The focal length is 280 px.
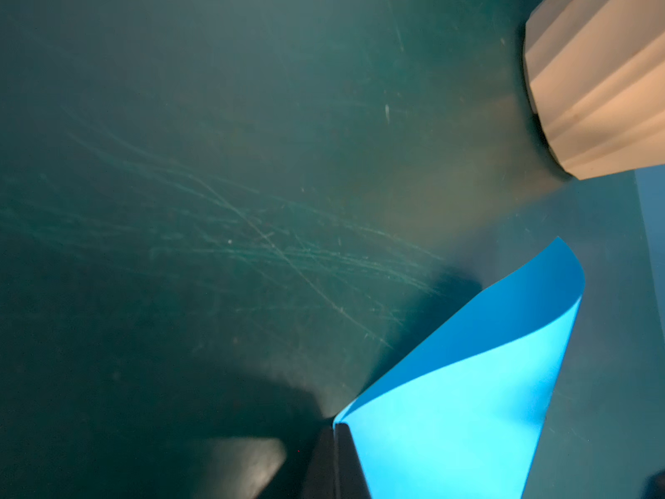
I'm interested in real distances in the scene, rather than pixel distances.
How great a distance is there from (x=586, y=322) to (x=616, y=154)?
128 mm

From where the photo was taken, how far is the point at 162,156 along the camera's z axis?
83 mm

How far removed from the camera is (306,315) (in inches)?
3.89

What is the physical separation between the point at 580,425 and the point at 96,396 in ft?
0.963

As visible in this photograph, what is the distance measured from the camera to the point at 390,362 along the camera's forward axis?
115 millimetres

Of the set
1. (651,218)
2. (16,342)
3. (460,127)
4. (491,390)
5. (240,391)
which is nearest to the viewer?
(16,342)

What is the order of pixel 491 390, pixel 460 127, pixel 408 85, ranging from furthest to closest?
pixel 460 127 > pixel 408 85 > pixel 491 390

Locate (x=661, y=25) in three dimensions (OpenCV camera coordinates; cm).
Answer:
(18.6, -11.8, 16.2)

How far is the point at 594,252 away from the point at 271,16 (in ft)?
1.084

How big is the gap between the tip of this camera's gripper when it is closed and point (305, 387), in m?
0.015

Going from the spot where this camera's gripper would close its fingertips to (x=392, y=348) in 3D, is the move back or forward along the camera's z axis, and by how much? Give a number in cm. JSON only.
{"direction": "forward", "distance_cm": 2.4}

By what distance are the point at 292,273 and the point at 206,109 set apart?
2.23 inches

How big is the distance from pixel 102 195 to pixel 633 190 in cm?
56.8

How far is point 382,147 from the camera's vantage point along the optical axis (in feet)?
0.432

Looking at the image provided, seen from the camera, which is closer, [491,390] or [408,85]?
[491,390]

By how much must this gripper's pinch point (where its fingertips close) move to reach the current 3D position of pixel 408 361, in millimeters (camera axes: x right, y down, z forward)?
(32, -9, 25)

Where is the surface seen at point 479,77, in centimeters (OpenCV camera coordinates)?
(9.8, -10.6, 18.9)

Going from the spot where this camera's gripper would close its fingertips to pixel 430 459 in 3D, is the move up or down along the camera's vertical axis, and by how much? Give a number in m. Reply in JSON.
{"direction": "down", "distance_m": 0.026}

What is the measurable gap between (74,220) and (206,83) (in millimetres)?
54

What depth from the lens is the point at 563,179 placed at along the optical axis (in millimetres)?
246

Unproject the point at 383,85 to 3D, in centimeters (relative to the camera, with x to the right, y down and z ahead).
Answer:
(2.5, -7.4, 13.8)

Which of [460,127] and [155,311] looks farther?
[460,127]

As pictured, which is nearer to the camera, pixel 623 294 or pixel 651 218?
pixel 623 294

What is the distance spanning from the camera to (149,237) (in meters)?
0.078

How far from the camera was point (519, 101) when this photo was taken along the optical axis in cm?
21.8

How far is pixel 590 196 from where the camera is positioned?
0.920 ft

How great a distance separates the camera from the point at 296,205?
10.3cm
